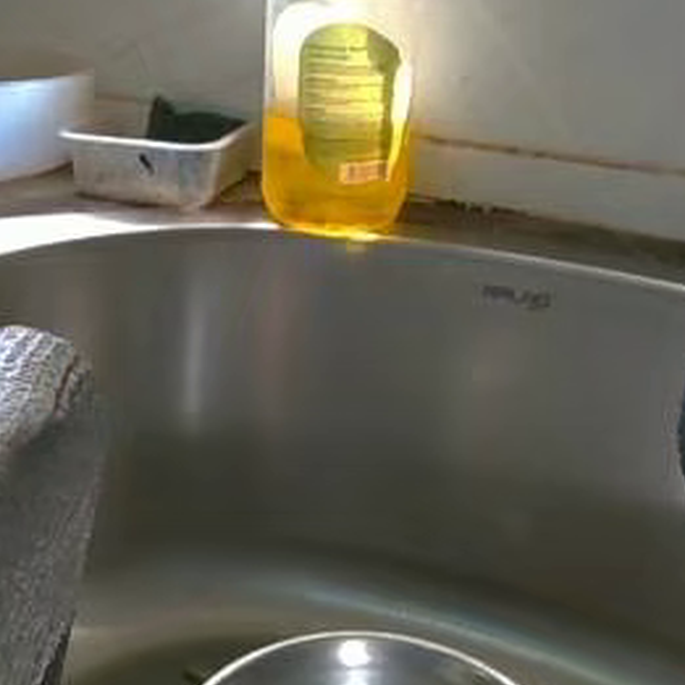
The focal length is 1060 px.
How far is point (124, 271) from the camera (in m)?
0.471
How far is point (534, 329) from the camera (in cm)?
45.8
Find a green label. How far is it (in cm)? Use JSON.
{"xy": [347, 64], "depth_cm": 45.6}
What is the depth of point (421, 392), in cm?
48.0
